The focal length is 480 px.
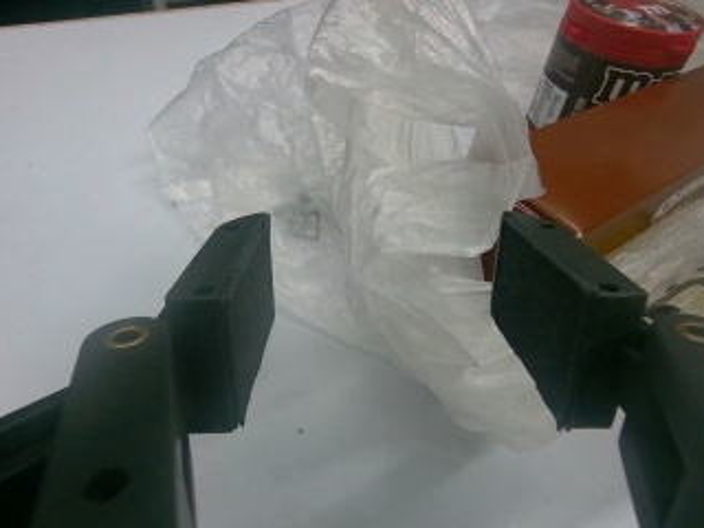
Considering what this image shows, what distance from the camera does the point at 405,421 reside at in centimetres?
15.6

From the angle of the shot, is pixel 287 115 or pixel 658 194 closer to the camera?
pixel 658 194

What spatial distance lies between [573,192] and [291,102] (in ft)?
0.368

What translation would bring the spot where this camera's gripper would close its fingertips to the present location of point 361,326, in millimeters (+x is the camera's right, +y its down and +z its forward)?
(-2, 28, 68)

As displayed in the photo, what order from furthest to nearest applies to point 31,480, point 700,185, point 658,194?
1. point 700,185
2. point 658,194
3. point 31,480

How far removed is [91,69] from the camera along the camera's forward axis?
30.5 centimetres

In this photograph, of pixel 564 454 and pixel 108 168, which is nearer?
pixel 564 454

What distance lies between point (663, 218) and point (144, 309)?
198mm

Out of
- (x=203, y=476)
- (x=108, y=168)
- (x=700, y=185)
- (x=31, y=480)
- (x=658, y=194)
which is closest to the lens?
(x=31, y=480)

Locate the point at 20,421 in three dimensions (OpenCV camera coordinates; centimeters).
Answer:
(-4.7, 2.2, 6.8)

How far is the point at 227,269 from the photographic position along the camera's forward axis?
0.284 ft

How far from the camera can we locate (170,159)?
21.3cm

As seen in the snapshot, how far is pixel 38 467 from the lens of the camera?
0.216 ft

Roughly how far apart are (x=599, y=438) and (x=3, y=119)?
0.321 m

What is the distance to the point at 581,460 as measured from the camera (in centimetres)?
15.1

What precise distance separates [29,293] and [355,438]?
0.439 ft

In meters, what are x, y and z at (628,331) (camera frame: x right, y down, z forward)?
(0.044, 0.011, 0.076)

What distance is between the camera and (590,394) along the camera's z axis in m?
0.080

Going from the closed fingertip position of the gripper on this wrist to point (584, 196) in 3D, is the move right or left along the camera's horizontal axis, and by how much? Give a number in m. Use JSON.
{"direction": "right", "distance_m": 0.071}

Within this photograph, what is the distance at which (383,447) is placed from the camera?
0.149 meters

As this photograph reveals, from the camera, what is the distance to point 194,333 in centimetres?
7.9

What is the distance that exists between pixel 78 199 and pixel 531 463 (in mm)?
216

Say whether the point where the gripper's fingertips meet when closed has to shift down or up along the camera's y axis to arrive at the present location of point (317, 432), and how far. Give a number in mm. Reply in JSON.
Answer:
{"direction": "down", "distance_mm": 58}

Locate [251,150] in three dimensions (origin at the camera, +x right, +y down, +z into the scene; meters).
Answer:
(-0.042, -0.047, 0.200)

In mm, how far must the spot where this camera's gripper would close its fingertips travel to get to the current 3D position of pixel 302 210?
101

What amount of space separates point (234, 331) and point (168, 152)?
0.157m
